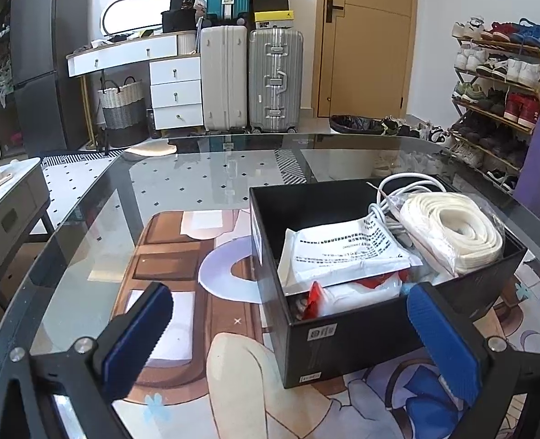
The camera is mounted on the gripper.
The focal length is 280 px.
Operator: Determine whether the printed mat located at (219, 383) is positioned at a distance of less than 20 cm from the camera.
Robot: yes
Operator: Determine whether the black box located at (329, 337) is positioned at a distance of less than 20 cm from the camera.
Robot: yes
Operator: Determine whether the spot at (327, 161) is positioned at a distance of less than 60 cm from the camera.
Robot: yes
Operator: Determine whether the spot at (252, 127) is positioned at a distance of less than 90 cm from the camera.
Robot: no
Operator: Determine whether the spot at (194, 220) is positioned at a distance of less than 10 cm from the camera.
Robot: no
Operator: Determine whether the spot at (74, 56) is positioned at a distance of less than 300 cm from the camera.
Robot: yes
